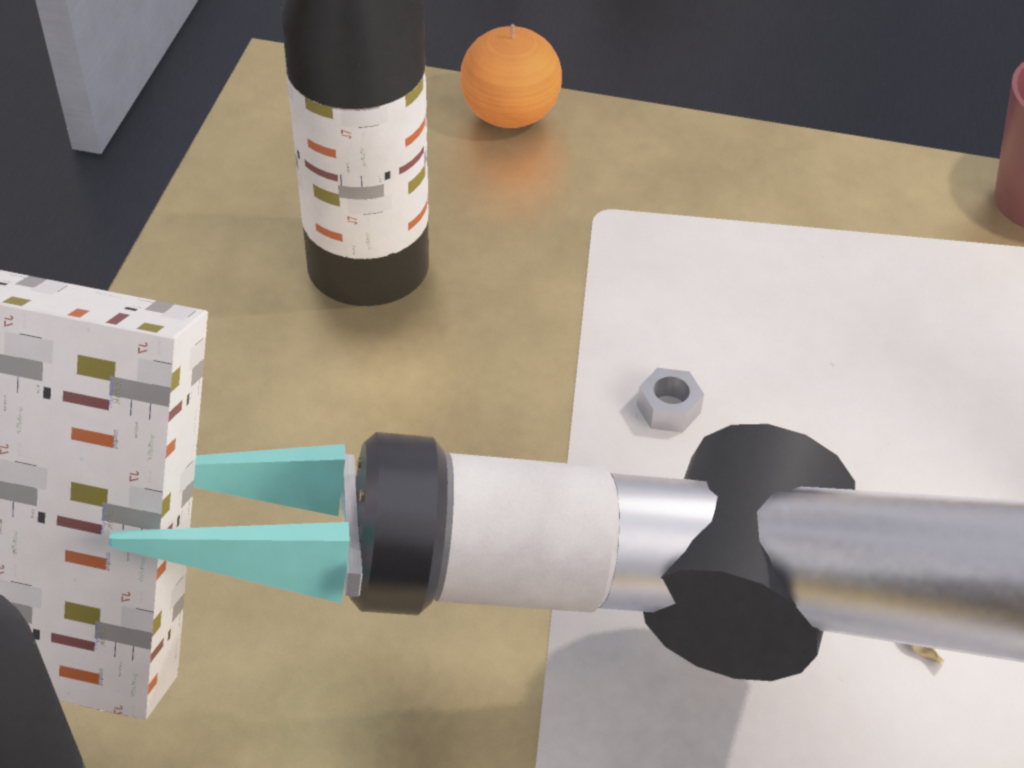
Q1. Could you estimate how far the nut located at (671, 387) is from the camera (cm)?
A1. I'd estimate 86.4 centimeters.

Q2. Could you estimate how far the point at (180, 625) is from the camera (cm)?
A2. I'd estimate 66.8 centimeters.

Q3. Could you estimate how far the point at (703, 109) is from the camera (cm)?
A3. I'd estimate 218.7 centimeters.

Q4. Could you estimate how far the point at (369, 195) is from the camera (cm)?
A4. I'd estimate 84.6 centimeters.

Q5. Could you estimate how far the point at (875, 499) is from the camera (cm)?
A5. I'd estimate 61.6 centimeters.

